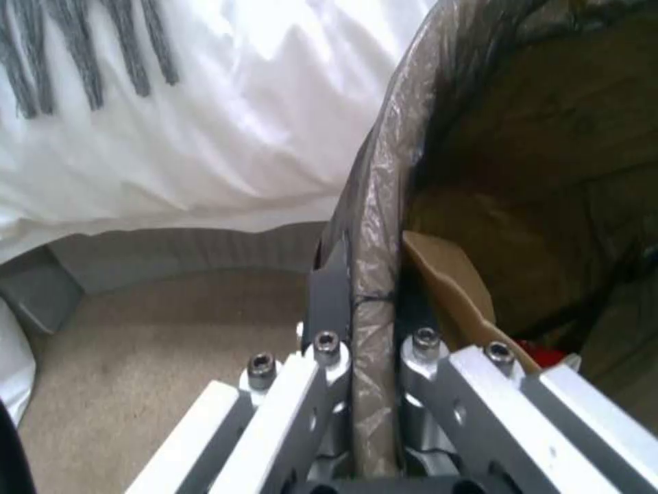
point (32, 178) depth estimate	441 millimetres
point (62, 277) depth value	666 millimetres
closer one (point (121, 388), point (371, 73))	Point (371, 73)
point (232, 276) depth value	735 millimetres
